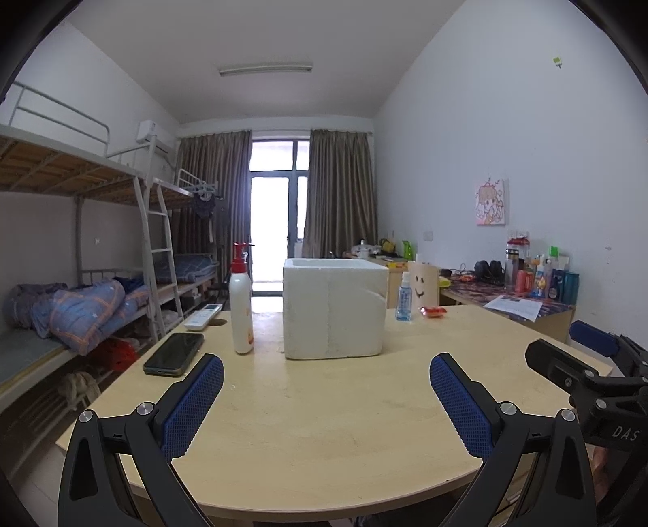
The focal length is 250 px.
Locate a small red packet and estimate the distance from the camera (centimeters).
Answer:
[433, 311], 65.2 centimeters

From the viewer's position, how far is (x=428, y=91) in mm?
1825

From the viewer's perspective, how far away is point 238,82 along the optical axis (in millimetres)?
2430

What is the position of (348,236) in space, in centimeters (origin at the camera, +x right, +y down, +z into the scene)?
(35.2, -71.2, 384.7)

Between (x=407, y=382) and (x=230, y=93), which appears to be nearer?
(x=407, y=382)

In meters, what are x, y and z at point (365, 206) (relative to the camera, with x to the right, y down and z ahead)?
(0.620, -1.198, 3.800)

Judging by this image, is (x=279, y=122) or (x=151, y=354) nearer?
(x=151, y=354)

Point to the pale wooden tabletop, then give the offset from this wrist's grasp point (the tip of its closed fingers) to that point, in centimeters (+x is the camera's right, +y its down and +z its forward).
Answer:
[324,438], offset (-0.1, 13.5, 10.3)

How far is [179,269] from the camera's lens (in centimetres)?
288.9

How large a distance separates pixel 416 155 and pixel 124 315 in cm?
303.4

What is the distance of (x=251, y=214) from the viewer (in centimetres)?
382.1

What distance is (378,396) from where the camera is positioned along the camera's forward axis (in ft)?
1.024

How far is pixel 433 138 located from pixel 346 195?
6.360 ft

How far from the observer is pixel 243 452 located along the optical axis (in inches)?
7.92

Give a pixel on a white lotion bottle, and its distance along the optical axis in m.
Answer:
(241, 312), 0.419 m

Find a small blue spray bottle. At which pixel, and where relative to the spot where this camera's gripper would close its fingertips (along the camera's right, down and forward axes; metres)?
(404, 298), offset (0.207, 0.008, 0.506)

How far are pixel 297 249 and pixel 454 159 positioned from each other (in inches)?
109.91

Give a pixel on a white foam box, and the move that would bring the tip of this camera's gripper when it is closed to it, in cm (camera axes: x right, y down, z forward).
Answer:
[334,308], offset (1.5, 0.9, 28.0)

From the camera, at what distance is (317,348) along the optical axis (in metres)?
0.420

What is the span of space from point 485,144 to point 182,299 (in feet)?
11.520

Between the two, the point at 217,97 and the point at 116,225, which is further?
the point at 217,97

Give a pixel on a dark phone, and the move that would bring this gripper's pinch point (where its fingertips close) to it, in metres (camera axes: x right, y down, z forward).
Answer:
(174, 355), offset (-0.267, 0.094, 0.238)

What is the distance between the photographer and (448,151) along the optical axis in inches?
69.04
